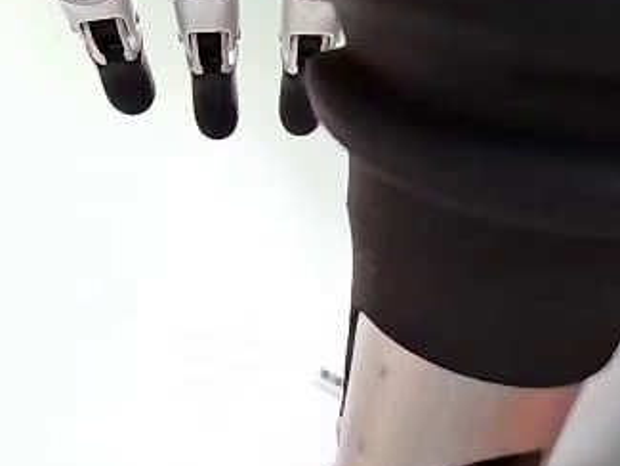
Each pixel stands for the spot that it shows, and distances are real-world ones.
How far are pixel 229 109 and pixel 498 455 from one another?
0.14 m

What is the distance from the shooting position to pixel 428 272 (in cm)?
7.6

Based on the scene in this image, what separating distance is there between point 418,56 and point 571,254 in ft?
0.10

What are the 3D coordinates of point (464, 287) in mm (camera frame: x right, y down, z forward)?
(19, 7, 74)

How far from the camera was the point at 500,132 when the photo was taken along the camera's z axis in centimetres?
6.3

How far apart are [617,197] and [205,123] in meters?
0.15

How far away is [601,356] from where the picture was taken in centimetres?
8.2

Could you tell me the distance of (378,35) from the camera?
0.215 ft

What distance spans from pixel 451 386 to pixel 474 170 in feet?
0.12

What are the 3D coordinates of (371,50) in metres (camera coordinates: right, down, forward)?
(0.007, -0.021, 0.068)

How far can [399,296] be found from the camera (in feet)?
0.27

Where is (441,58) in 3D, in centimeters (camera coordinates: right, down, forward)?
(1.3, -1.8, 6.2)

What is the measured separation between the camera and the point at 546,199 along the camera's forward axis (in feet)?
0.20

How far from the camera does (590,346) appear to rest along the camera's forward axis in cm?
7.9

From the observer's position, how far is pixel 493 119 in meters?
0.06

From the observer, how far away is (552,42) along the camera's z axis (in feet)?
0.19
